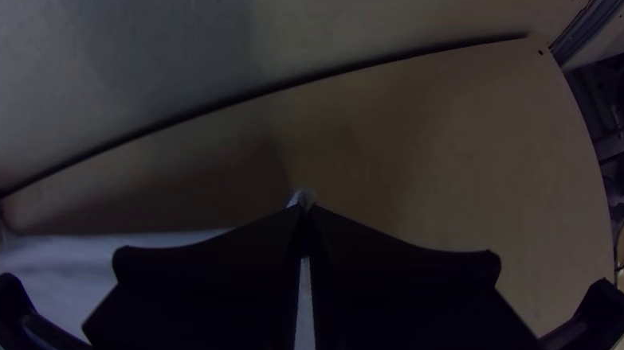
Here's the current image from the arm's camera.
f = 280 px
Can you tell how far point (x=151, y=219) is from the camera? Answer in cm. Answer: 18.2 centimeters
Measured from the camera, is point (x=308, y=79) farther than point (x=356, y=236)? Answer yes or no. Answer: yes
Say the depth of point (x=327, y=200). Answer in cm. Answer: 17.9 centimeters
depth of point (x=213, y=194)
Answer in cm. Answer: 18.3 centimeters
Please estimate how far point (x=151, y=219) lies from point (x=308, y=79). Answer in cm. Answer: 16.6 centimeters
